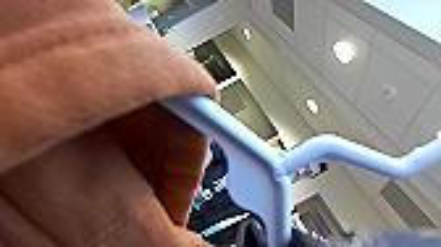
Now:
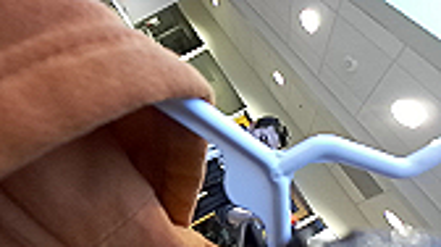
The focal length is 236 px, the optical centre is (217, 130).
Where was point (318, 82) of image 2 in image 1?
[355, 110]
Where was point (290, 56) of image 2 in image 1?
[324, 85]
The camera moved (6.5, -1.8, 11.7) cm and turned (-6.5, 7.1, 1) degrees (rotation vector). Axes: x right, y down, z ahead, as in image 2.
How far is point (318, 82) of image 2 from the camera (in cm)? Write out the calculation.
In image 1: (355, 110)
Lens distortion: small
Without the rotation = (355, 110) rotated by (6.5, -7.1, -1) degrees = (319, 83)
Parallax in x = 319 − 318 = 1 px, too small to triangulate
Depth by eye ≈ 268.3 cm
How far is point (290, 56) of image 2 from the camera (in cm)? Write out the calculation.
In image 1: (324, 85)
Lens distortion: small
Without the rotation = (324, 85) rotated by (6.5, -7.1, -1) degrees = (292, 58)
Parallax in x = 292 − 290 = 2 px, too small to triangulate
Depth by eye ≈ 285.1 cm
